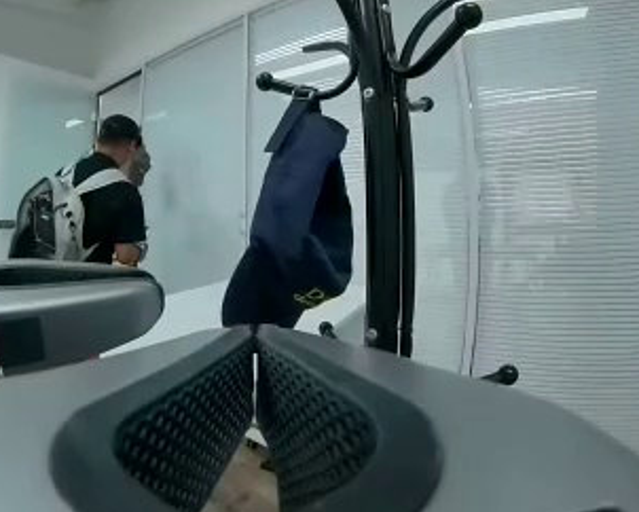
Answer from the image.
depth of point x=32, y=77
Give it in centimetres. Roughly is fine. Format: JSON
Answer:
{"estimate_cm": 157}
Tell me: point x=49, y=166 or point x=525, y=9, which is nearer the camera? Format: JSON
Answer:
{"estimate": "point x=525, y=9"}
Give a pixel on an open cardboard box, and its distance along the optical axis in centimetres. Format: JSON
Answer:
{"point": null, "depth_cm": null}
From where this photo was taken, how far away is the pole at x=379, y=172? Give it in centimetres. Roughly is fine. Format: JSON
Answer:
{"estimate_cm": 29}
